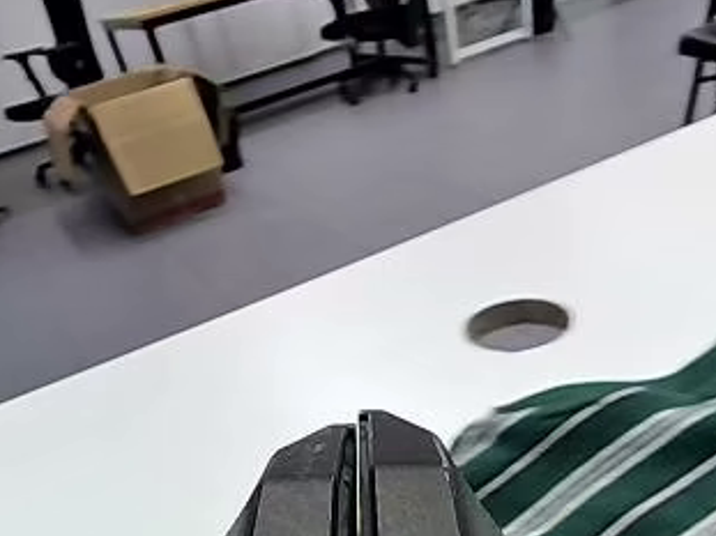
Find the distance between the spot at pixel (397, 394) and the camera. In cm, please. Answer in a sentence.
From the lens, the spot at pixel (397, 394) is about 34.3 centimetres away.

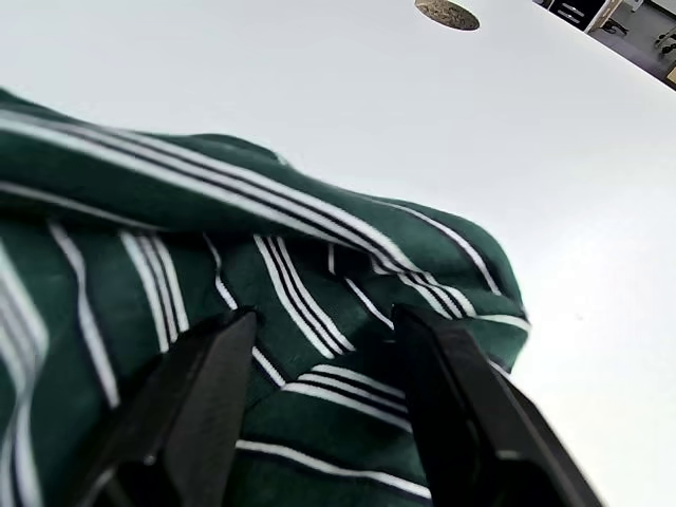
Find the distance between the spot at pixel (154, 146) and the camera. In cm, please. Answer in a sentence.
From the lens, the spot at pixel (154, 146) is about 8.9 centimetres away.

